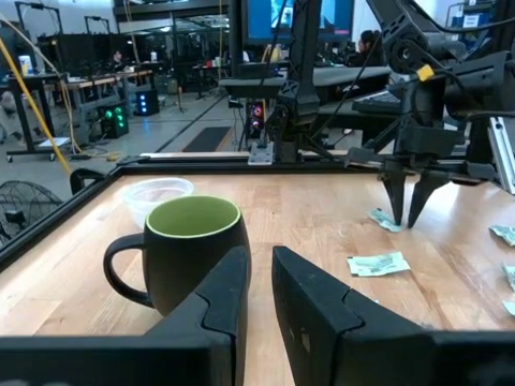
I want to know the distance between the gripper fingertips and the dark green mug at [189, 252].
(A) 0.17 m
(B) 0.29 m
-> (A)
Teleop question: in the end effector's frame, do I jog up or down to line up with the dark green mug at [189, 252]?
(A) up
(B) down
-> (B)
